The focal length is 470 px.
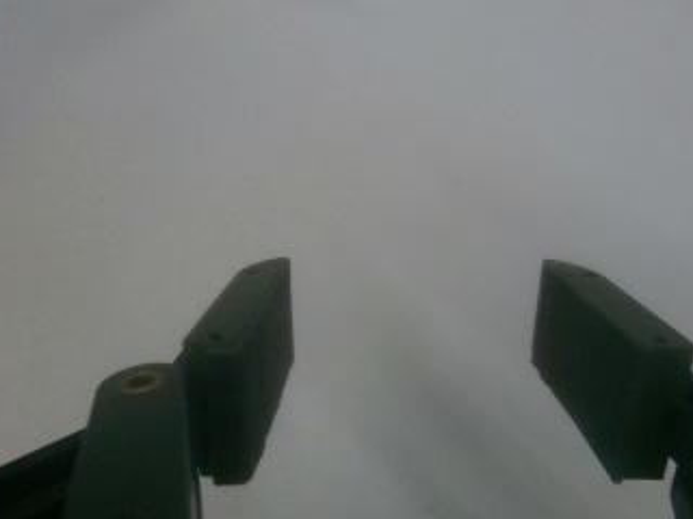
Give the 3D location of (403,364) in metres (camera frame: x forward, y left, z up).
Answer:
(0.154, -0.019, -0.035)

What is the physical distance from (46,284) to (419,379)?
0.465ft

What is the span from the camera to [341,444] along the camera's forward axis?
0.14 m

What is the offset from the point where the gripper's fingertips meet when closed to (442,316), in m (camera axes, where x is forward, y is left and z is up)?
(0.050, -0.019, -0.013)

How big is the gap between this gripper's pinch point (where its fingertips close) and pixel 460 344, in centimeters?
5.5

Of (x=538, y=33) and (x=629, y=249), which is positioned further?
(x=538, y=33)

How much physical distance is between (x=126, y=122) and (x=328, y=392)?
0.16 metres

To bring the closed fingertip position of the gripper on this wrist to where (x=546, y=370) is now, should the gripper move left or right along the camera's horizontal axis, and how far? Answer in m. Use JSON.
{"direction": "right", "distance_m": 0.027}

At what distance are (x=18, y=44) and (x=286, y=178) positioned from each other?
0.18 m

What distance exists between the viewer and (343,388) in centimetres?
15.2

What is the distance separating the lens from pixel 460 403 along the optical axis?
0.480 feet

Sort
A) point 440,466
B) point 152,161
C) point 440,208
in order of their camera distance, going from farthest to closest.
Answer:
point 152,161 > point 440,208 > point 440,466

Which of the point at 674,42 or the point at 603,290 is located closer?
the point at 603,290

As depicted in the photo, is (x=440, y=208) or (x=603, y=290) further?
(x=440, y=208)

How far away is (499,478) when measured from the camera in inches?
5.29

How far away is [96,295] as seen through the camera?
0.18 m

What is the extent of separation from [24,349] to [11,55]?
17.9cm

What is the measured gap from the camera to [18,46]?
0.26 m

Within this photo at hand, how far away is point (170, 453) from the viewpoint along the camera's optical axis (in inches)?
2.11

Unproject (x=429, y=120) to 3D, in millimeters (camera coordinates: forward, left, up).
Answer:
(212, -38, 63)

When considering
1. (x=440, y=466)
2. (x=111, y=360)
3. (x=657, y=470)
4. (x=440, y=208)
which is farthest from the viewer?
(x=440, y=208)

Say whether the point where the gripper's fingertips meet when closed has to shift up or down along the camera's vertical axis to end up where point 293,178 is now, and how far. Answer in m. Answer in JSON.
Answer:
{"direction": "up", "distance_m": 0.041}

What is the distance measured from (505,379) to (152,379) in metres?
0.12

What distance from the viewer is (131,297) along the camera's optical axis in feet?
0.57

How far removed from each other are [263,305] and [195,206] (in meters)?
0.13

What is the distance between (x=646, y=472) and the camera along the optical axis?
0.07m

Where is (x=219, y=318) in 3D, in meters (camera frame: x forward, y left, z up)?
(0.077, 0.020, -0.010)
